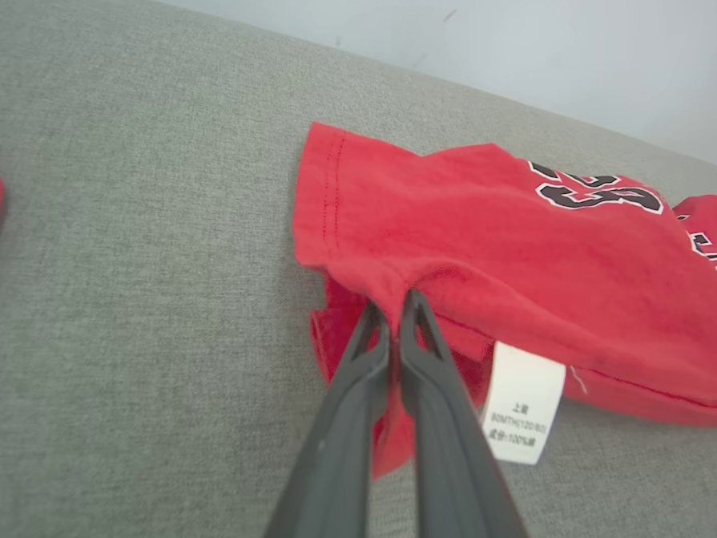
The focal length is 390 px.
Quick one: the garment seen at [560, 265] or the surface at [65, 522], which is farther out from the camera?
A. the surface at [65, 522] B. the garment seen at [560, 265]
B
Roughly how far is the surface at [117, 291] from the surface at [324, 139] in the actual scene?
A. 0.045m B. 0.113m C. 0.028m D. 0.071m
B
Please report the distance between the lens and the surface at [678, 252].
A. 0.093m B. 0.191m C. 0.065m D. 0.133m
B
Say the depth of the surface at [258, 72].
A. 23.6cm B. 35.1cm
A
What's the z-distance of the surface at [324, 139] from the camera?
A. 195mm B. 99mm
A
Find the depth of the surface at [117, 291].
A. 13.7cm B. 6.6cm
A
